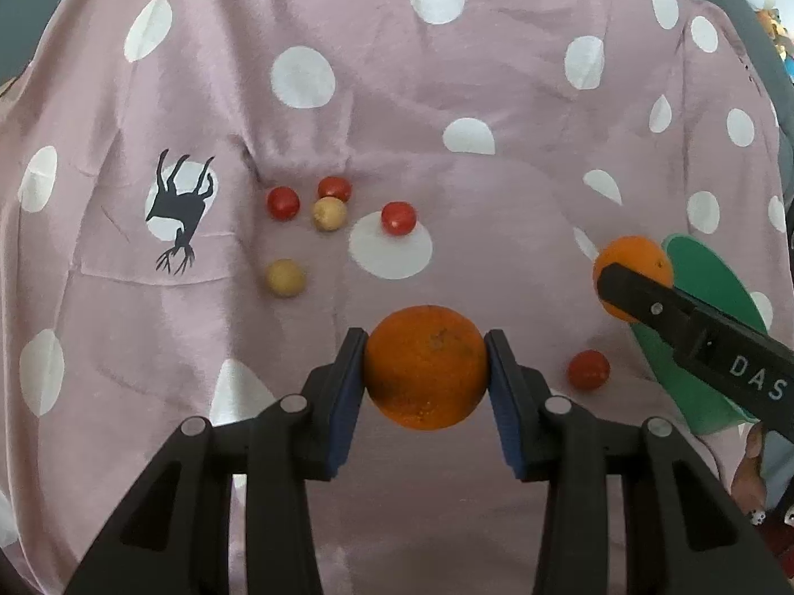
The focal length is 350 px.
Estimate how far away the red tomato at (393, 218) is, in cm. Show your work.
Real size: about 2.8 cm
Endpoints: (381, 218), (416, 218)
Size in pixels = 416 - 381 = 35 px
Distance from the camera = focal length * real size / size in pixels = 350 * 2.8 / 35 = 28.0 cm
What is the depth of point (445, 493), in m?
0.160
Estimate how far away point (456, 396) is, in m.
0.094
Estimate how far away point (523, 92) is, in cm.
36.5
